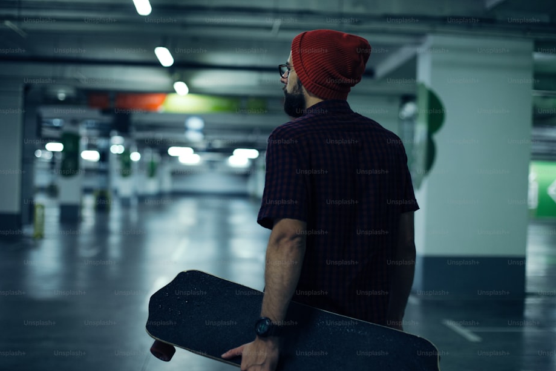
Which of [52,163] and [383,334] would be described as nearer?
[383,334]

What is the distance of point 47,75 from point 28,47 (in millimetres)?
1133

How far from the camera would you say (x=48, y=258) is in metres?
9.28

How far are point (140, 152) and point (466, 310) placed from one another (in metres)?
31.9

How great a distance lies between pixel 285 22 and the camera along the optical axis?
20.6 feet

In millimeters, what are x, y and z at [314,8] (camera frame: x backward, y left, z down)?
(-6598, -509, -2483)

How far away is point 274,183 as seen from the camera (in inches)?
55.1

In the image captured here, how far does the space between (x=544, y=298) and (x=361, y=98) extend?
20.5ft

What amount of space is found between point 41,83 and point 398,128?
8.80 m

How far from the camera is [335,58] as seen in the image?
58.2 inches

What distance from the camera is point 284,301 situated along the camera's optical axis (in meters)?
1.35

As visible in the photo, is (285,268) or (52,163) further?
(52,163)

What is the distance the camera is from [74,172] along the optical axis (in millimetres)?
17153

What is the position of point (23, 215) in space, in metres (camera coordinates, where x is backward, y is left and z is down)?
(-13.15, 7.05, 0.84)

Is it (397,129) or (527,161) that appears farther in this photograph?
(397,129)

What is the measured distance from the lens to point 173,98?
11.9 meters

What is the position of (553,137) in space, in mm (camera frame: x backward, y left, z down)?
(-18707, -10980, -1902)

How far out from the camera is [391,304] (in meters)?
1.69

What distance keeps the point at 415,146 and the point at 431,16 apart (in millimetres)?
1960

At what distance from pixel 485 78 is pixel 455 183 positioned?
63.1 inches

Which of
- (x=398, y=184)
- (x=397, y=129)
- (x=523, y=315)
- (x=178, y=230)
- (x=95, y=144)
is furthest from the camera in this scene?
(x=95, y=144)

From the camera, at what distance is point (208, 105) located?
11930 mm

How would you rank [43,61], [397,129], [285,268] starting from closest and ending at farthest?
[285,268] < [43,61] < [397,129]
